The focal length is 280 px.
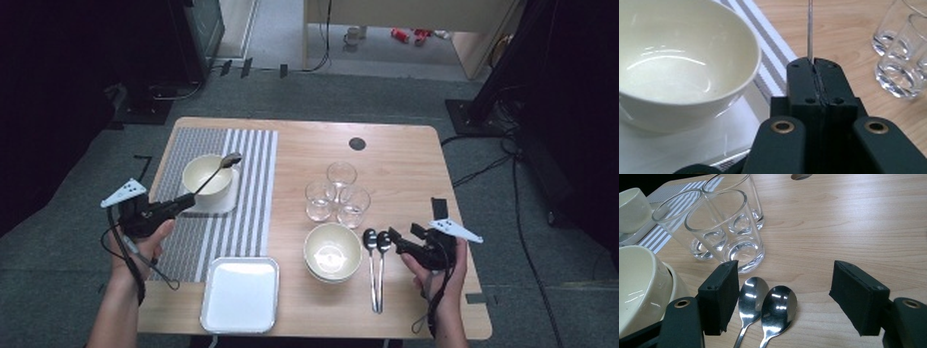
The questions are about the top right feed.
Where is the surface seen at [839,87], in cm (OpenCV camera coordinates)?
(2.1, 0.0, 8.9)

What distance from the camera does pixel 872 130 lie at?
73mm

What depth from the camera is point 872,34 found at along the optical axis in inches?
17.32

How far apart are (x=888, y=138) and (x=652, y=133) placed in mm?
194

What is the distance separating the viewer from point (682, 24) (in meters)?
0.25

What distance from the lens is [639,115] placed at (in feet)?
0.58

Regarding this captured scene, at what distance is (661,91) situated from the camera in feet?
0.80

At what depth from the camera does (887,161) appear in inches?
2.40

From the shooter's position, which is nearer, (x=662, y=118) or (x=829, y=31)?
(x=662, y=118)

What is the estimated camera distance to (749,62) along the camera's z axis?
219 mm

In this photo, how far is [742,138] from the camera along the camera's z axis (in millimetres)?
241

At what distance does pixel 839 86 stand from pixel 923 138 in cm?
27.5

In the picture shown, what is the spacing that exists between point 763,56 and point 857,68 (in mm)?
129

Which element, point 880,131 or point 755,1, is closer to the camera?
point 880,131

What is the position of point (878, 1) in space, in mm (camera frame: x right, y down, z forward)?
(208, -168, 535)

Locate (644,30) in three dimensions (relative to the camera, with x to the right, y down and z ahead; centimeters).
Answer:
(-10.6, -4.7, 23.4)

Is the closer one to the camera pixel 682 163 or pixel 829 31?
pixel 682 163

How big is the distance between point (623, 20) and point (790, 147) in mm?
198

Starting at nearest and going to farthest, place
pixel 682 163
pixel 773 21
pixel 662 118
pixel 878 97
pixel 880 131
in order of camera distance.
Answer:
pixel 880 131
pixel 662 118
pixel 682 163
pixel 878 97
pixel 773 21

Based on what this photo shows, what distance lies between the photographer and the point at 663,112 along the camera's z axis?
0.17 meters

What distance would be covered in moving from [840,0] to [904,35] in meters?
0.20

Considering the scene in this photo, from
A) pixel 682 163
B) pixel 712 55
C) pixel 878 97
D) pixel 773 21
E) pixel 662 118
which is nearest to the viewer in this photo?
pixel 662 118

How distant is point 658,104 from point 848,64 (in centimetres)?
26.2
